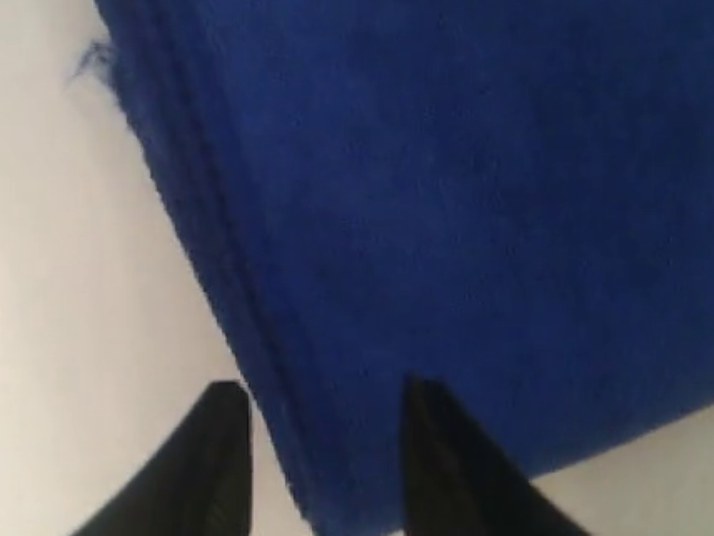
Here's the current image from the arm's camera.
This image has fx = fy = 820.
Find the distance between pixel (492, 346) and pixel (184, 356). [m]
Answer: 0.063 meters
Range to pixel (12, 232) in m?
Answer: 0.162 meters
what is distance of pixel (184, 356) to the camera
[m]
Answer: 0.171 meters
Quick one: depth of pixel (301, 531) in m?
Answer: 0.181 meters
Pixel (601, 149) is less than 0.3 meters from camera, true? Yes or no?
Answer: Yes
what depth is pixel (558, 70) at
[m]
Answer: 0.166 meters
